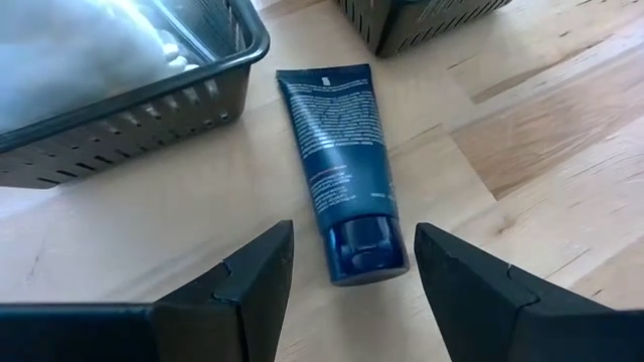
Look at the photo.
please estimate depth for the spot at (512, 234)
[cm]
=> 14.1
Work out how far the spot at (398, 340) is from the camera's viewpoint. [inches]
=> 4.9
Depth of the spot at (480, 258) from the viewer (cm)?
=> 7.5
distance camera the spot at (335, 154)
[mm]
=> 128
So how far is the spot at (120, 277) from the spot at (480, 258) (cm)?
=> 12.8
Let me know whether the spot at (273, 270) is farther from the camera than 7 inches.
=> no
